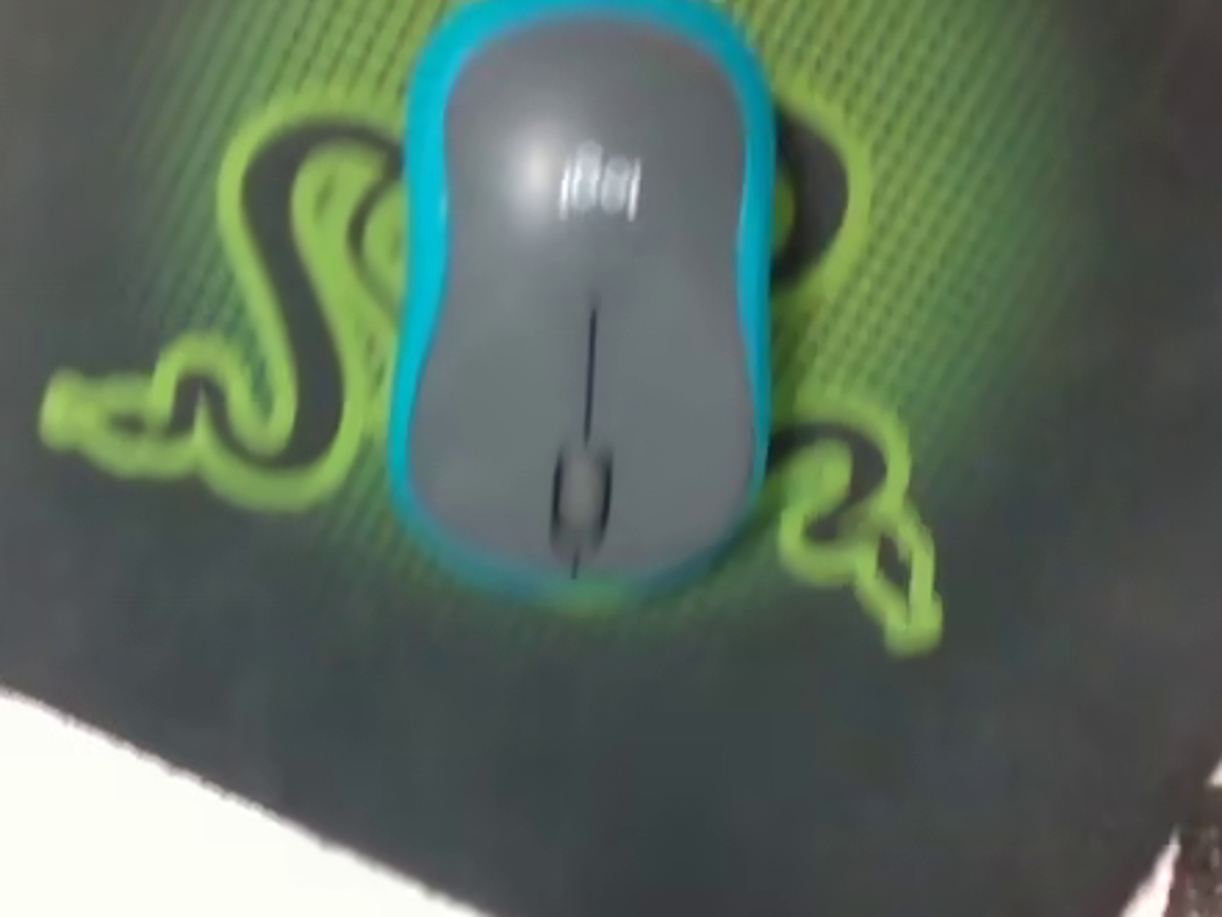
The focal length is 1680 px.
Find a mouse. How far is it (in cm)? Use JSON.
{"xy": [580, 364], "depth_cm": 24.4}
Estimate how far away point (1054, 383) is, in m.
0.281
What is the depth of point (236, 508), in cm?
28.3
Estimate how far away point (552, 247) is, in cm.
23.9
